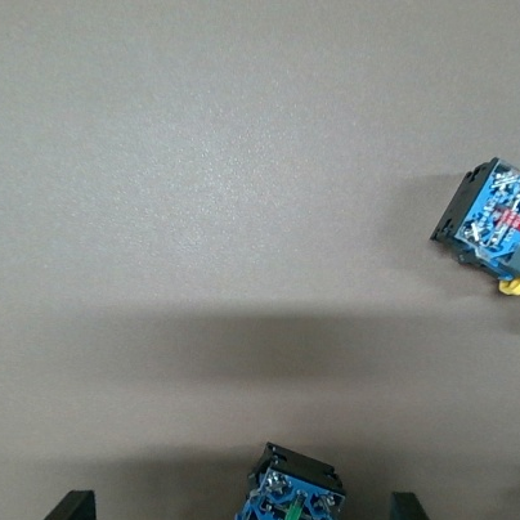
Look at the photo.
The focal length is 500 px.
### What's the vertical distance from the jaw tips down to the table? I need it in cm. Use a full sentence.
The tool tip's height over the table is 5.3 cm.

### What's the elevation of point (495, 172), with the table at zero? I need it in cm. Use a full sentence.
Relative to the table, the height of point (495, 172) is 2.7 cm.

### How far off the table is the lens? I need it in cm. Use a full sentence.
The lens's height over the table is 21.0 cm.

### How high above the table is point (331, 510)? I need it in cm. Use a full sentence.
Measured up from the table, point (331, 510) is at 2.6 cm.

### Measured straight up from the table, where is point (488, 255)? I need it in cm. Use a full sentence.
Point (488, 255) is 2.7 cm above the table.

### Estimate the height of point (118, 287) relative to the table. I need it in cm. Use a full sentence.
Measured up from the table, point (118, 287) is at 0.0 cm.

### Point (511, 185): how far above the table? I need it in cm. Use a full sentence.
Relative to the table, the height of point (511, 185) is 2.8 cm.

